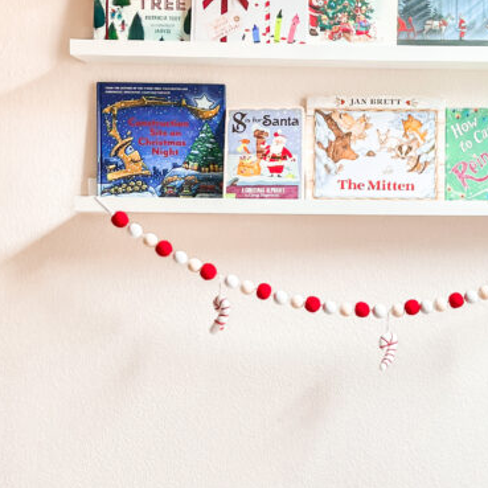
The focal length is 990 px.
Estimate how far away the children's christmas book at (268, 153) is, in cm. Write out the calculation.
Endpoints: (263, 108), (263, 199)
Actual size ≈ 17.4 cm
Size in the image = 199 - 108 = 91 px
Depth = focal length · actual size / size in the image = 990 · 17.4 / 91 = 189.3 cm
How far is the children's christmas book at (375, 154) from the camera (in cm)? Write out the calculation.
Endpoints: (312, 149), (442, 149)
Actual size ≈ 25.2 cm
Size in the image = 442 - 312 = 130 px
Depth = focal length · actual size / size in the image = 990 · 25.2 / 130 = 191.9 cm
